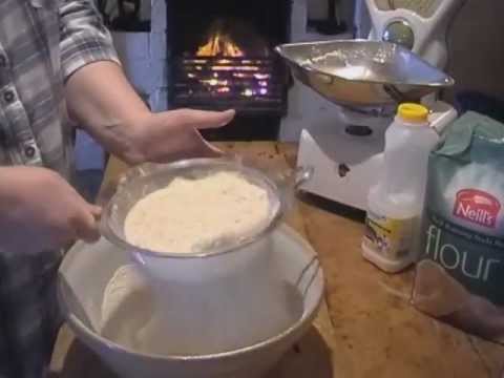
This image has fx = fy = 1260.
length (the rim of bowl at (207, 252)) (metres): 0.21
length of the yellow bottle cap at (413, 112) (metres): 0.04
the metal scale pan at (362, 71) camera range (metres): 1.96
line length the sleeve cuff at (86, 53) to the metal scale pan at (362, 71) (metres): 0.44
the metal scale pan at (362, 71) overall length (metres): 0.27
